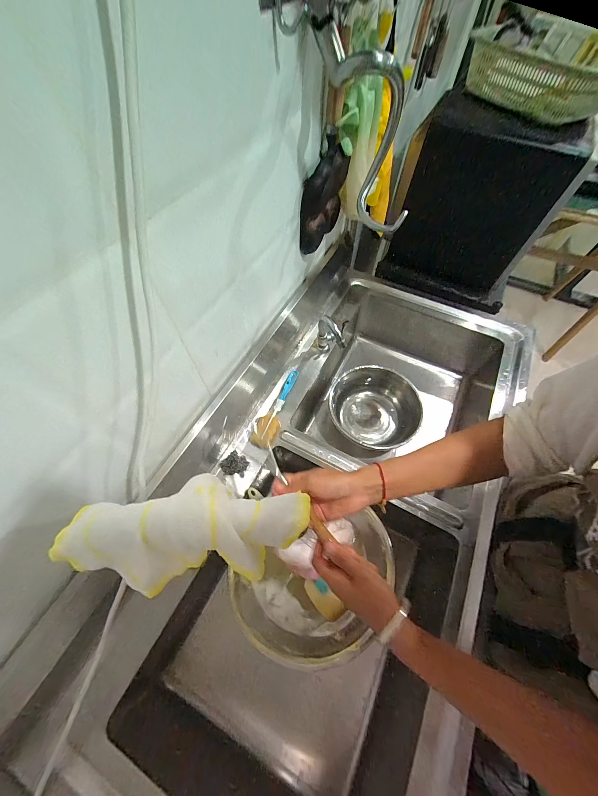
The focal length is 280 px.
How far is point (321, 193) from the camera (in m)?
0.59
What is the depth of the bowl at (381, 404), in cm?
83.2
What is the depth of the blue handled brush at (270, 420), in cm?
67.2
